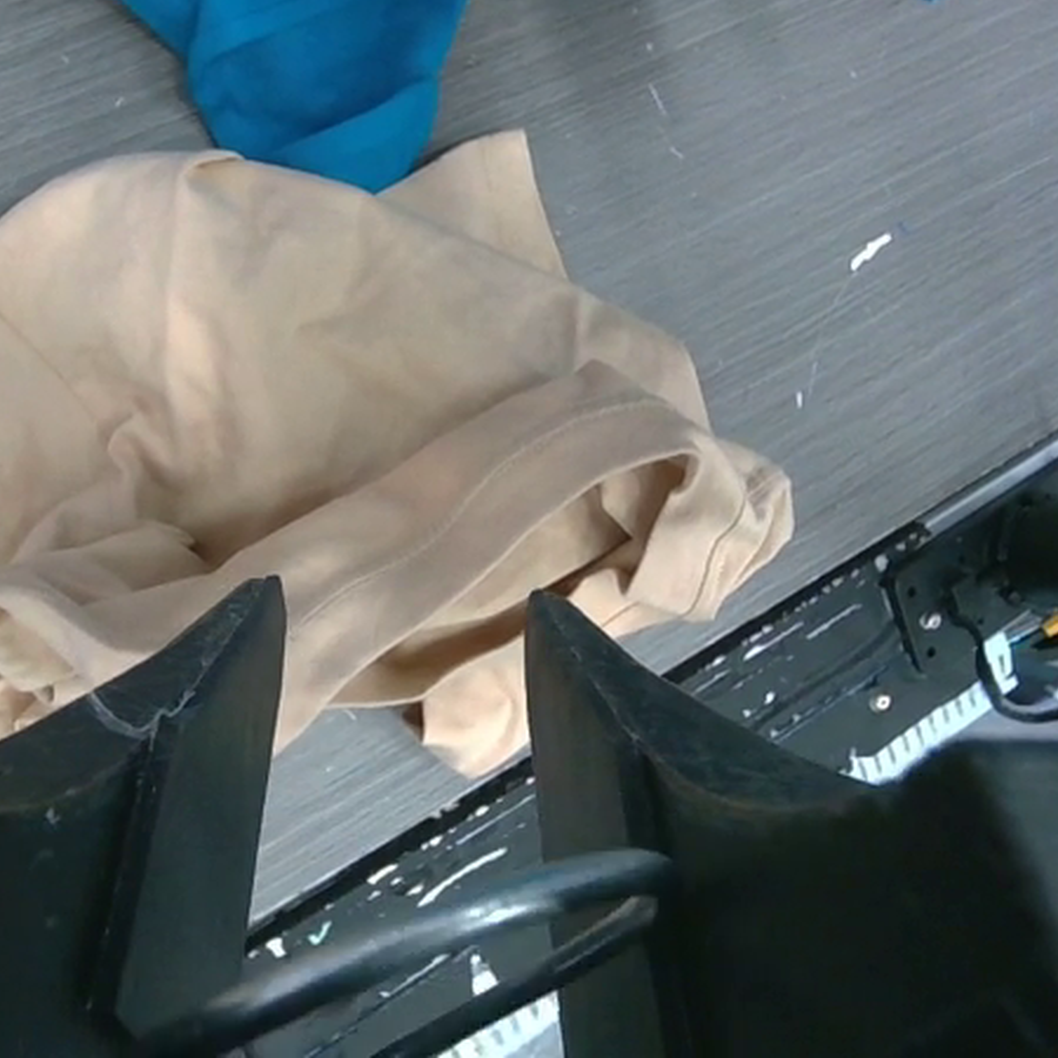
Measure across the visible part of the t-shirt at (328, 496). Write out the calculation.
Physical size ≈ 18.7 cm
Edges: (309, 177), (341, 707)
Size in pixels = √((341 − 309)² + (707 − 177)²) = 531 px
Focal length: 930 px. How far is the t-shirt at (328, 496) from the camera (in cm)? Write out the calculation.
Distance from the camera = focal length × physical size ÷ size in pixels = 930 × 18.7 ÷ 531 = 32.8 cm
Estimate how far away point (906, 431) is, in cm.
51.7
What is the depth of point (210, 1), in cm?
33.1
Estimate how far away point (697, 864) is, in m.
0.062
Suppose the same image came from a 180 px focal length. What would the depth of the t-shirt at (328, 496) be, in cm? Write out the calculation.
Distance from the camera = focal length × physical size ÷ size in pixels = 180 × 18.7 ÷ 531 = 6.3 cm
